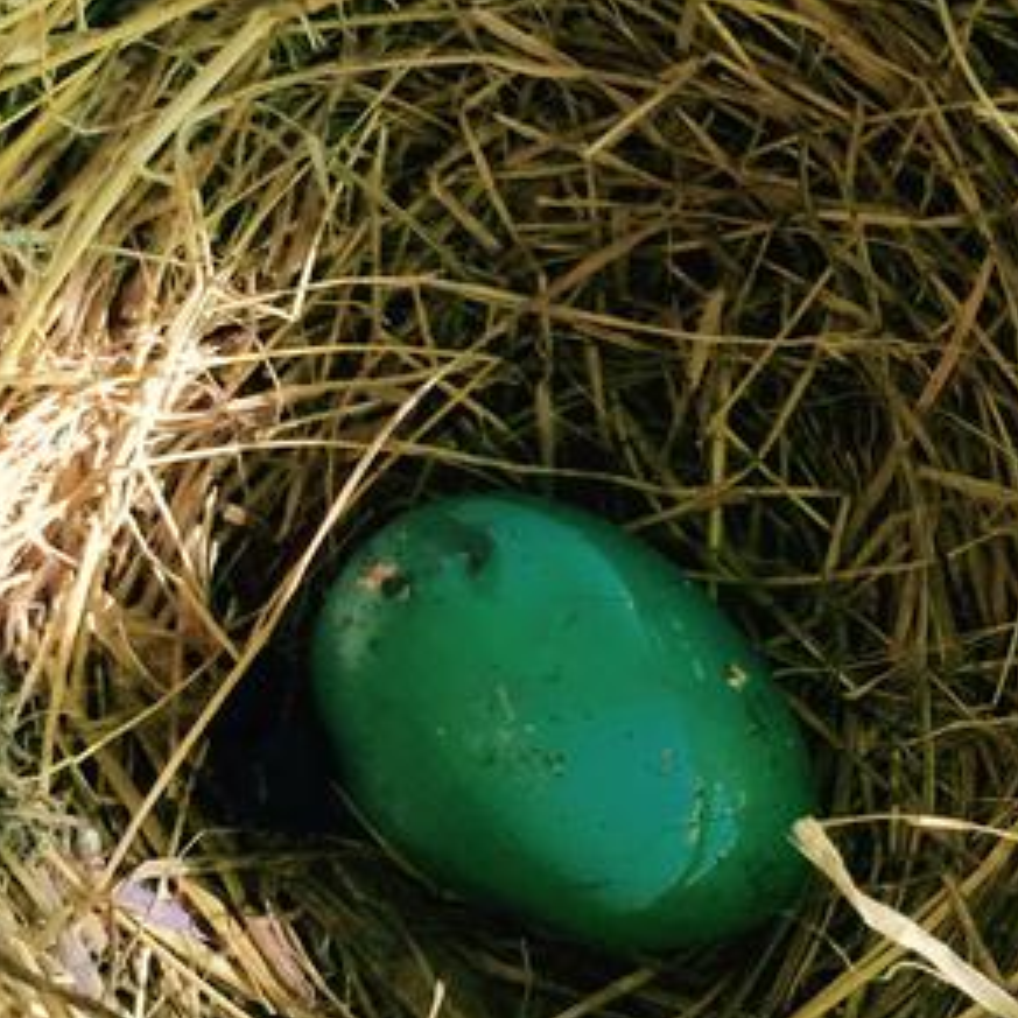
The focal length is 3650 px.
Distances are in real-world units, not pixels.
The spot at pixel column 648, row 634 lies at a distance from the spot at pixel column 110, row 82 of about 38 millimetres.
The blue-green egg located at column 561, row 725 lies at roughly 180 millimetres from the camera.
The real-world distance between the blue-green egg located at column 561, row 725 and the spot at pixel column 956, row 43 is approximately 38 millimetres.
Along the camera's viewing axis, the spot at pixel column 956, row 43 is 177 millimetres out.
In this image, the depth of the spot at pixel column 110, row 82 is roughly 178 millimetres.
